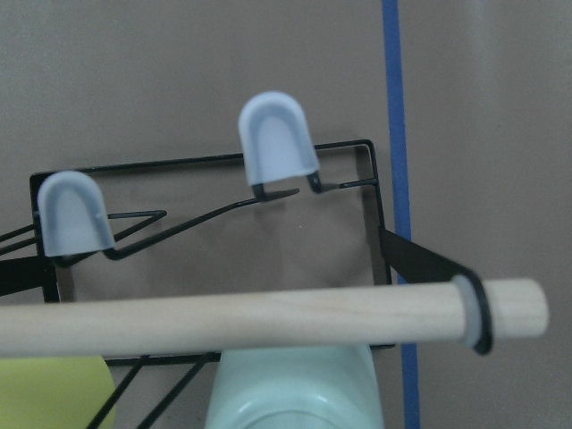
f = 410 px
- line length point (200,309) to the wooden dowel seen at (269,318): 0.7 inches.
- depth reading for point (315,209): 10.8 inches.
- camera-nearest of the wooden dowel seen at (269,318) and point (21,51): The wooden dowel seen at (269,318).
